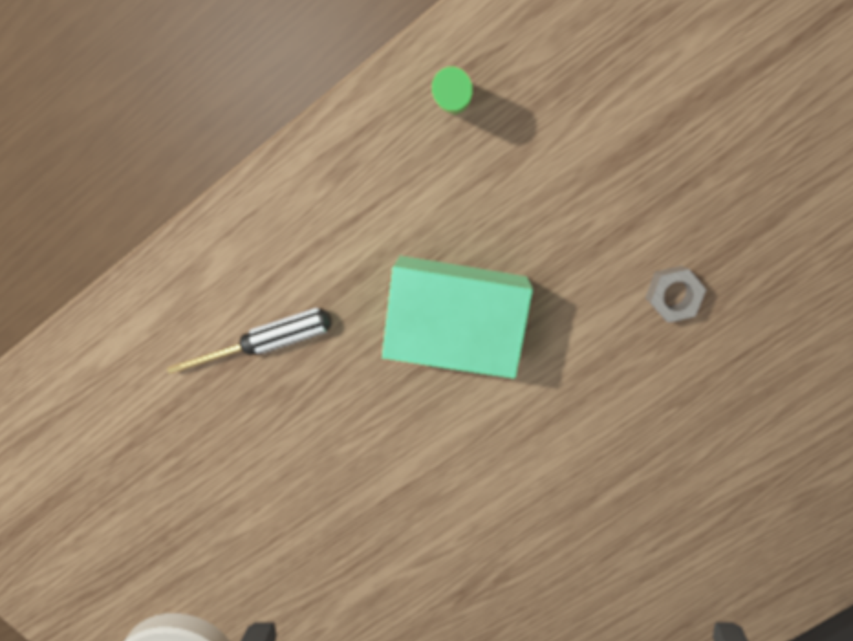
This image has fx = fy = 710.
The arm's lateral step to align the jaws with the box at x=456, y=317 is 2.4 cm to the left.
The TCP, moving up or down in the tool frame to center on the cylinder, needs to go 9.7 cm up.
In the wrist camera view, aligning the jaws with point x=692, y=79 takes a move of 12.3 cm to the right and 10.0 cm up.
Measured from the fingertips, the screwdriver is 35.8 cm away.
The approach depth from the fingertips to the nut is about 33.9 cm.
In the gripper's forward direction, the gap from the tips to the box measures 29.7 cm.
